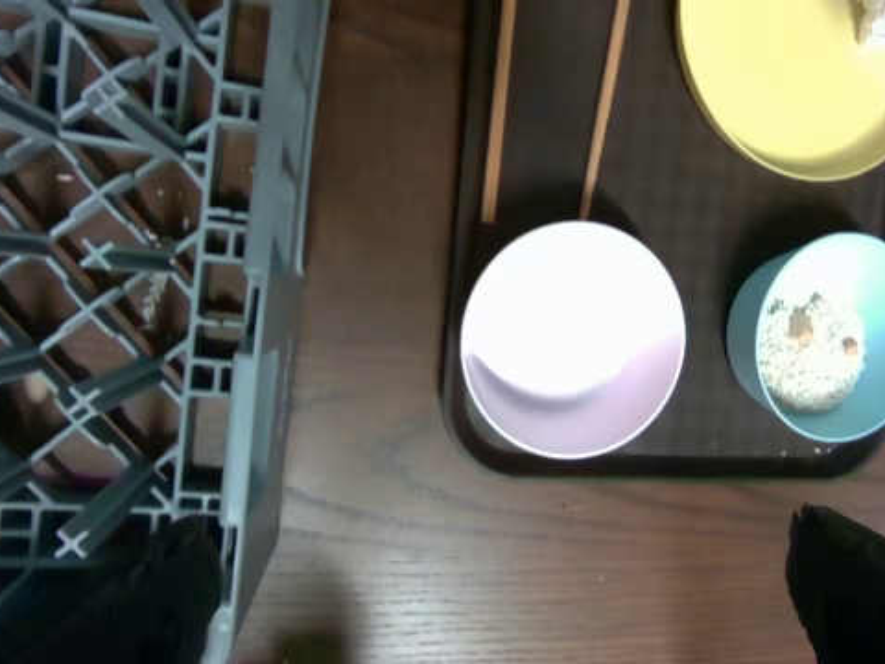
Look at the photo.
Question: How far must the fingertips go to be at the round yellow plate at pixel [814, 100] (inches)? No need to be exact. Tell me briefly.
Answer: Around 15 inches, I'd say.

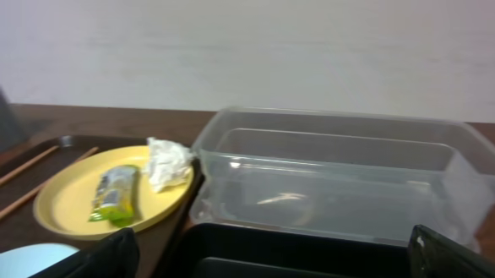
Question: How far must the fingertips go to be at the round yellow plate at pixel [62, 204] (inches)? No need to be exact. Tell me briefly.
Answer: Around 14 inches, I'd say.

